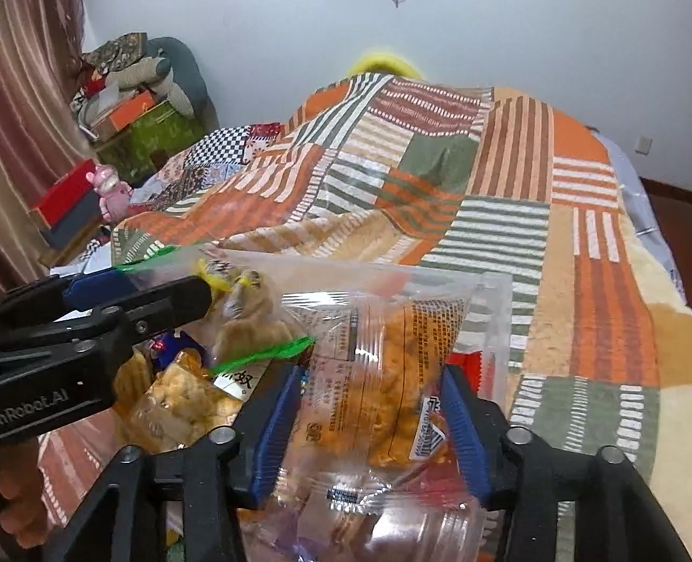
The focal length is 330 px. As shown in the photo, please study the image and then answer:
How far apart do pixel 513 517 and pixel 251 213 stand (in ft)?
1.376

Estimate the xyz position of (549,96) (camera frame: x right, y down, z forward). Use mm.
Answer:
(823, -777, 1016)

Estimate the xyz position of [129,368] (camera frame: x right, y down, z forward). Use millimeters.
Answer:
(-124, 48, 153)

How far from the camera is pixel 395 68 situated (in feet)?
3.748

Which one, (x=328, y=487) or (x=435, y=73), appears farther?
(x=435, y=73)

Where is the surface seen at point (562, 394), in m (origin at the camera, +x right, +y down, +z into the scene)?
(0.127, 0.066, 0.156)

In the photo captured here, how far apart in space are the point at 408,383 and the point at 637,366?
0.168 metres

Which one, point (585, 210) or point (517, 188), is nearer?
point (585, 210)

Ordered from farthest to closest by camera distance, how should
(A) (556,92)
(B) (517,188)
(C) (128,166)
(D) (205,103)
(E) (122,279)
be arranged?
(D) (205,103)
(C) (128,166)
(A) (556,92)
(B) (517,188)
(E) (122,279)

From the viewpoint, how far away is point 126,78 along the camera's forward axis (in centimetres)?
111.3

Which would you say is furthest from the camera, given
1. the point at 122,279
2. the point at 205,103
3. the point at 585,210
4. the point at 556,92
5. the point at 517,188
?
the point at 205,103

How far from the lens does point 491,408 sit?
83 mm

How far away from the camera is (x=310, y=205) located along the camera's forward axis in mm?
416

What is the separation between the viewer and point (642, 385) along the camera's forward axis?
0.133m

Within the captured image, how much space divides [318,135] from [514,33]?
1086 millimetres

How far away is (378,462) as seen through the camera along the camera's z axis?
110 millimetres

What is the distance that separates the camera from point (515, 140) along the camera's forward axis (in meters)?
0.434

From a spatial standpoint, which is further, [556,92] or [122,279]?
[556,92]

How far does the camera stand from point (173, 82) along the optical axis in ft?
3.927

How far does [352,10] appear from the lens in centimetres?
98.4

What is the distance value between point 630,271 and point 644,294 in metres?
0.050

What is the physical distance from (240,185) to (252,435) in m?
0.426

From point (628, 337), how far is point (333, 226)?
302 mm
